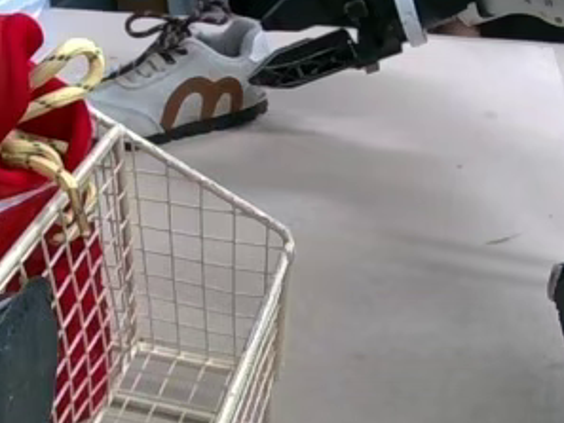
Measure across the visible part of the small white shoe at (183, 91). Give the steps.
Physical span ≈ 7.8 cm
Edges: (175, 17), (188, 134)
Span in pixels = √((188 - 175)² + (134 - 17)²) = 118 px
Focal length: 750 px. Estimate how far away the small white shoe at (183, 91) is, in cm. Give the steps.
Depth = focal length · physical span / span in pixels = 750 · 7.8 / 118 = 49.6 cm
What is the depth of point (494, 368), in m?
0.355
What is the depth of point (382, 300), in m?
0.393
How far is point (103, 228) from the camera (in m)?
0.280
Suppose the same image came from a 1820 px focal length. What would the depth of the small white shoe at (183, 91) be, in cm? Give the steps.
Depth = focal length · physical span / span in pixels = 1820 · 7.8 / 118 = 120.3 cm
